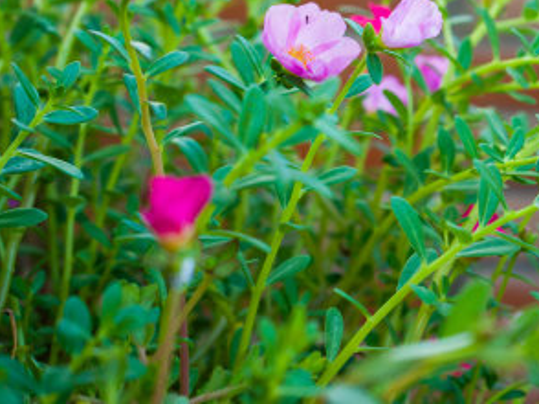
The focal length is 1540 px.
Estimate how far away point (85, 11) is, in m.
0.668
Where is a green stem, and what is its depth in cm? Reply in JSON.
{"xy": [286, 217], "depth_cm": 50.5}
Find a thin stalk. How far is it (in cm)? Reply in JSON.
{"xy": [140, 87], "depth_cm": 48.0}
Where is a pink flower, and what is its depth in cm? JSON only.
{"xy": [308, 41], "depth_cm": 50.3}
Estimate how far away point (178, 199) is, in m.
0.434
